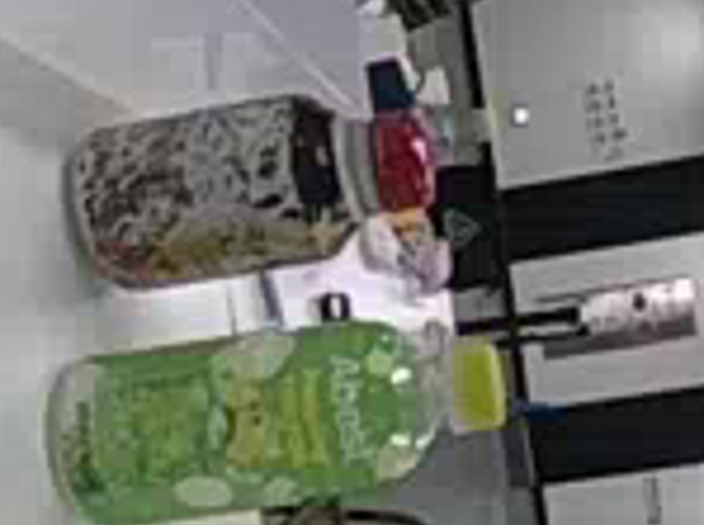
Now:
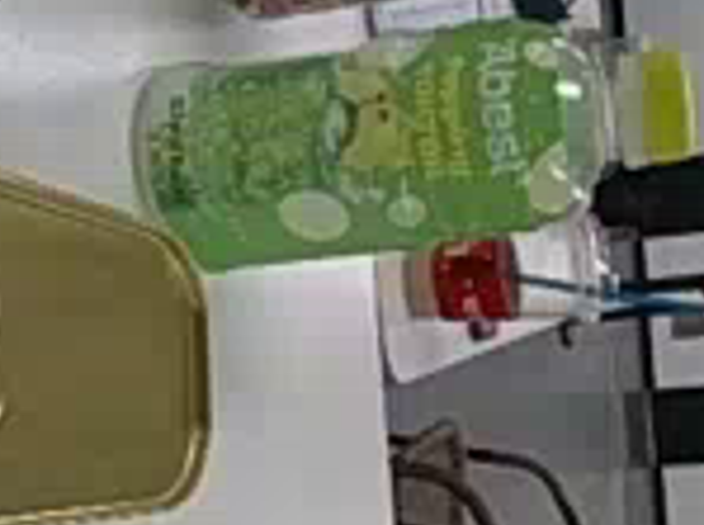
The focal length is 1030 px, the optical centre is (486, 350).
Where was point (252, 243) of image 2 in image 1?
[153, 511]
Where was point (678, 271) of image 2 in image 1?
[545, 295]
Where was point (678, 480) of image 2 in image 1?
[558, 497]
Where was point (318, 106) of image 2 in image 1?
[203, 410]
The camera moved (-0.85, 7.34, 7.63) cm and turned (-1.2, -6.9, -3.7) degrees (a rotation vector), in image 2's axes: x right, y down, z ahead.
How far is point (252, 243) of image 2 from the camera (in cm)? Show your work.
In image 1: (153, 511)
Lens distortion: small
With the camera's turn undone = (153, 511) rotated by (1.2, 6.9, 3.7) degrees = (278, 467)
Shift in y = 467 - 243 = 224 px
Pixels from centre = 467 - 350 = 117 px
Depth = (focal length * move down - pixels from centre * move ahead) / shift = (1030 * 7.34 - 117 * 7.63) / 224 = (7560.2 - 892.71) / 224 = 6667.49 / 224 = 29.8 cm
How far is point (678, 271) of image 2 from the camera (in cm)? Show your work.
In image 1: (545, 295)
Lens distortion: small
With the camera's turn undone = (545, 295) rotated by (1.2, 6.9, 3.7) degrees = (675, 280)
Shift in y = 280 - 271 = 9 px, too small to triangulate
Depth by eye: about 865.2 cm
